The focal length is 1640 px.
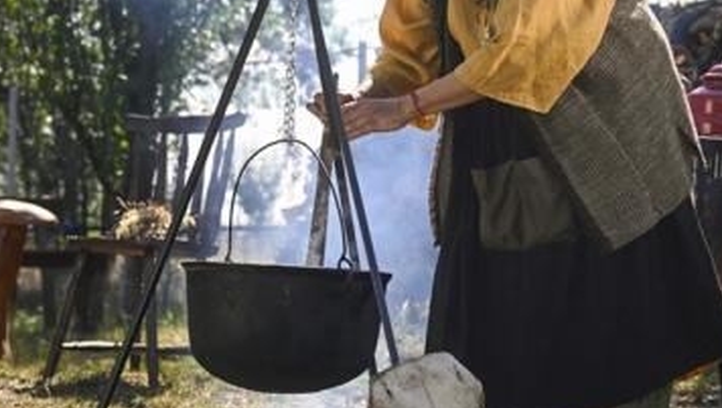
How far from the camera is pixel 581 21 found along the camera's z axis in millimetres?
3897

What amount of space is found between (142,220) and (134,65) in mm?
6860

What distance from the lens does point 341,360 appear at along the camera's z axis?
3989mm

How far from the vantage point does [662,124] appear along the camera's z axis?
4.14 metres

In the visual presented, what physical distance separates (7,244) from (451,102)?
15.2 ft

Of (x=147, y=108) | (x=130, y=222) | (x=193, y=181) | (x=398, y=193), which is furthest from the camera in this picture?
(x=147, y=108)

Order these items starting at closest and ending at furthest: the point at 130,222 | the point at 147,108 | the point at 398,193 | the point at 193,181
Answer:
the point at 193,181
the point at 130,222
the point at 398,193
the point at 147,108

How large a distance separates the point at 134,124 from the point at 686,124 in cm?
539

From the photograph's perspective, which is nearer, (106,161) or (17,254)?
(17,254)

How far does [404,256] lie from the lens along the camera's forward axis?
10.7 m

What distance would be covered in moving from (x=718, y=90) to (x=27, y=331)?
5963 mm

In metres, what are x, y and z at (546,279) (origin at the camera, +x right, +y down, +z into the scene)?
(0.46, 0.19, 4.11)

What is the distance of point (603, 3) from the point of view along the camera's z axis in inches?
155

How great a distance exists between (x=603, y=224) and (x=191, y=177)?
101cm

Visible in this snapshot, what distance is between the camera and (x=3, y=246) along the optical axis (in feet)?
26.5

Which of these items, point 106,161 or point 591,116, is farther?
point 106,161

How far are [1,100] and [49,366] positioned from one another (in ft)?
34.8

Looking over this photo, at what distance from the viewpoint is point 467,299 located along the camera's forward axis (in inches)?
166

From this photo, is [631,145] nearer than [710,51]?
Yes

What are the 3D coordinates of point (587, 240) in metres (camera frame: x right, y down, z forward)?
(0.56, 0.09, 4.09)

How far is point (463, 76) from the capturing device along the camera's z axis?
152 inches

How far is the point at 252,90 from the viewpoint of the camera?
61.1 ft

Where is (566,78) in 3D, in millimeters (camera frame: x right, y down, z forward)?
(485, -297, 3882)
